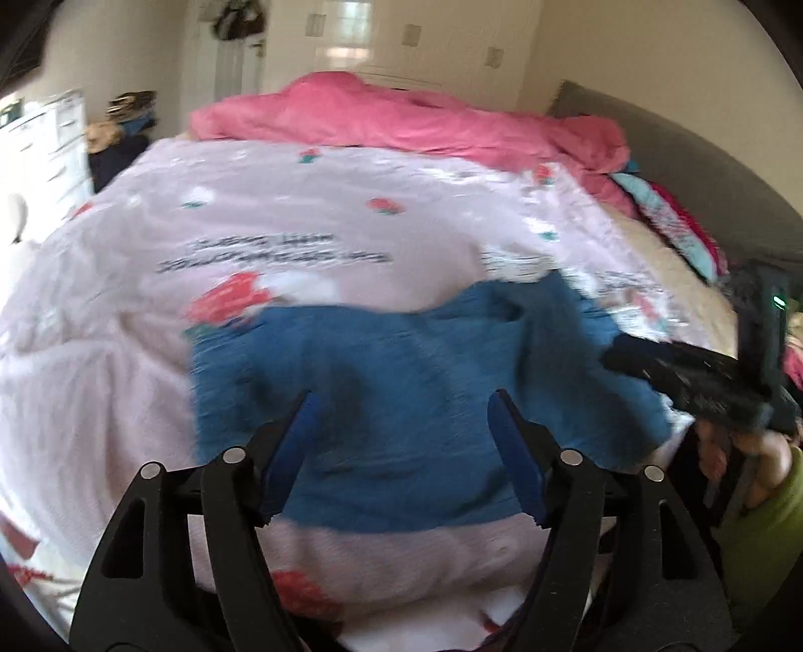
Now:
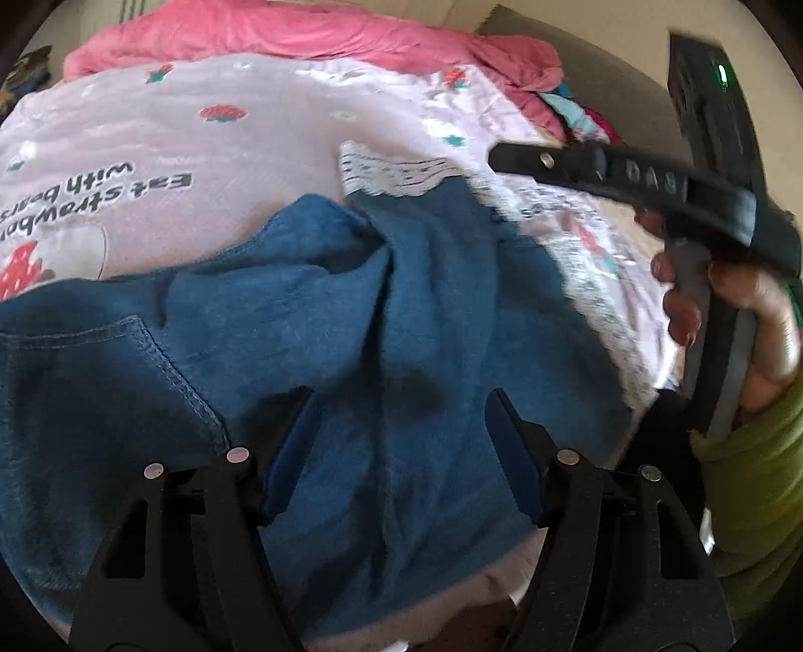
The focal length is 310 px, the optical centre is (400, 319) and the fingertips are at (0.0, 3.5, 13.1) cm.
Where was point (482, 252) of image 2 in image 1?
[571, 319]
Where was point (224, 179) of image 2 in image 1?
[411, 261]
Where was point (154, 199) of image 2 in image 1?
[367, 266]
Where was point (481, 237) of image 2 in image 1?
[571, 310]
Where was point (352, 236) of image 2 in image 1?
[505, 306]
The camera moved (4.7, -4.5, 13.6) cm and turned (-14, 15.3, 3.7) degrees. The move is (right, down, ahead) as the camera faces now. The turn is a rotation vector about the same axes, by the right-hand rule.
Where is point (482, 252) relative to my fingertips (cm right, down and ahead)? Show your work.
In image 1: (571, 319)
Lens distortion: too large to triangulate
Depth by eye ≈ 20.2 cm
Right of the camera ≈ 5.5 cm
Down from the camera ≈ -4.6 cm
From the fingertips = (right, down, depth) − fingertips = (5.5, -4.6, 20.2) − (0.0, 3.5, 13.1) = (5.5, -8.1, 7.1) cm
Would the fingertips close on that exact spot? no
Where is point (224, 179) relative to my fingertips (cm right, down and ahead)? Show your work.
In image 1: (411, 261)
Lens distortion: too large to triangulate
Depth by eye ≈ 19.1 cm
Right of the camera ≈ -13.5 cm
Down from the camera ≈ -10.7 cm
From the fingertips = (right, down, depth) − fingertips = (-13.5, -10.7, 19.1) − (0.0, 3.5, 13.1) = (-13.5, -14.2, 6.0) cm
Would the fingertips close on that exact spot? no
